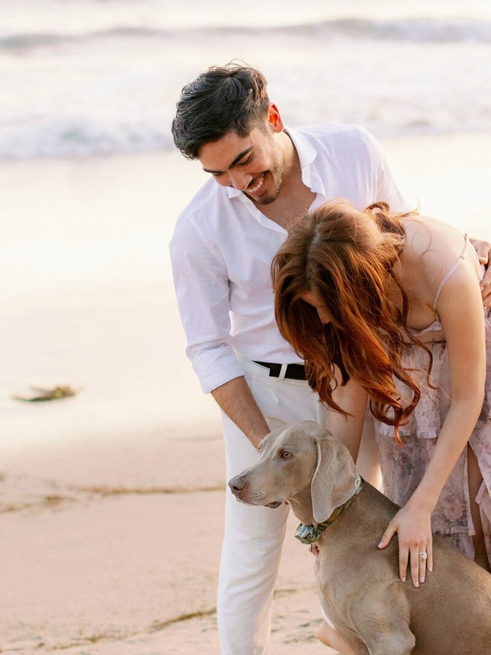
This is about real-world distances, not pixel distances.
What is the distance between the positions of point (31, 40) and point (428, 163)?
31.9 ft

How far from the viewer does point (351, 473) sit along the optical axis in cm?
335

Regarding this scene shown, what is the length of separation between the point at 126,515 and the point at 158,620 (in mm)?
966

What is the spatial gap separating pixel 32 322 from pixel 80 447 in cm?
187

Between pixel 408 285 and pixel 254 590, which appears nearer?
pixel 408 285

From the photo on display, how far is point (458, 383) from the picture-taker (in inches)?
129

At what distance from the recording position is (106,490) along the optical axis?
593 cm

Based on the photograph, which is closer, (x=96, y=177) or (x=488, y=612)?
(x=488, y=612)

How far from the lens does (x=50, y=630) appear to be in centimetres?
473

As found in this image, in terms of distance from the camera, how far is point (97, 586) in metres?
5.06

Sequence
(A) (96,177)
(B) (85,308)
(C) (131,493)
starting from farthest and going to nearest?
(A) (96,177) > (B) (85,308) > (C) (131,493)

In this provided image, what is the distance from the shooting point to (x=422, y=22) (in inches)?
863

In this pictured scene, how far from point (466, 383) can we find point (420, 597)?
0.74m

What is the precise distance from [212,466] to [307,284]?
3315 mm

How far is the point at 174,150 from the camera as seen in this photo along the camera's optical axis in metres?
13.3

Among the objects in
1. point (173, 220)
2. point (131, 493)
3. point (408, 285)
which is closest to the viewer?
point (408, 285)

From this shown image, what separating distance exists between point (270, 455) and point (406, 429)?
1.66 ft

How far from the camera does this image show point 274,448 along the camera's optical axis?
11.1 feet

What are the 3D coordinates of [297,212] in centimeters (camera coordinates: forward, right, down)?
(365, 18, -41)

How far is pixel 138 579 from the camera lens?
202 inches

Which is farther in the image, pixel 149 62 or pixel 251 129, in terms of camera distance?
pixel 149 62

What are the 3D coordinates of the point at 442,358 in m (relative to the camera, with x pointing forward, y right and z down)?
(3.41, 0.66, 0.10)

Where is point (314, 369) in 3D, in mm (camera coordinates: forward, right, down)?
(3300, 224, 136)
